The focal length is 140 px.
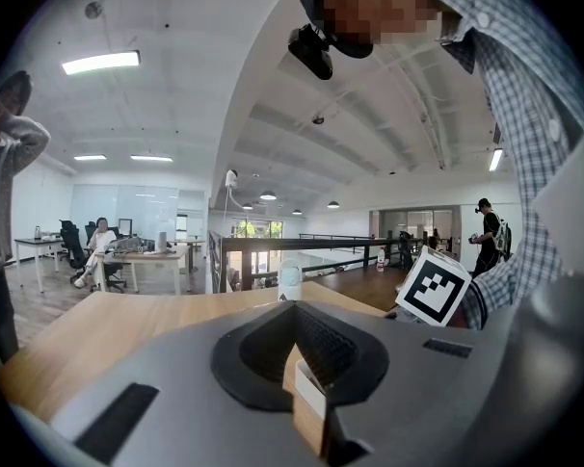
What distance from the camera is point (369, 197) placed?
4.82 m

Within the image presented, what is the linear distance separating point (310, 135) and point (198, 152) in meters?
3.67

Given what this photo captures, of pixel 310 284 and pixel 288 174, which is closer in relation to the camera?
pixel 310 284

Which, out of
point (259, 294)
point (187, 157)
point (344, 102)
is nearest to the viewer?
point (259, 294)

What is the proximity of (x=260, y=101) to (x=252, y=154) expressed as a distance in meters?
1.92

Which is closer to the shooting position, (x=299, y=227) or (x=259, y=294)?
(x=259, y=294)

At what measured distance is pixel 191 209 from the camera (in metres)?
4.48

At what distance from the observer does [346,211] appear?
523.4 cm

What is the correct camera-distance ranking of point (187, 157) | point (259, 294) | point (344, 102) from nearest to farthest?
1. point (259, 294)
2. point (344, 102)
3. point (187, 157)

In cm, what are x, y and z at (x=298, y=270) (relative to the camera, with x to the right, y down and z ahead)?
(2.2, 13.3, 51.7)

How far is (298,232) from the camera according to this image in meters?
5.32

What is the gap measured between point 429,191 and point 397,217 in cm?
143.1

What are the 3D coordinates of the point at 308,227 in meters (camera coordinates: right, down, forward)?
(0.624, -0.214, 5.353)

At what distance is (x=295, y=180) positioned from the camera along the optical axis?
17.588 feet

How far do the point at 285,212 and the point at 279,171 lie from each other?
1523mm

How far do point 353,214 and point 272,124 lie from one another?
395.9cm

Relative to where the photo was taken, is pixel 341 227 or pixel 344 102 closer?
pixel 344 102

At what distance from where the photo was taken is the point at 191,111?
2.30 m

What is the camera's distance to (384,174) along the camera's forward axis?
4.47 metres

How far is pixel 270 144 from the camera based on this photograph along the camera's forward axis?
3.70 meters

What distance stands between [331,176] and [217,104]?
4.00 m

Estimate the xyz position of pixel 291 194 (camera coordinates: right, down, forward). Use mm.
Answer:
(-25, -1594, 5874)

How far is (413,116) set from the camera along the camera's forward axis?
1.86 metres
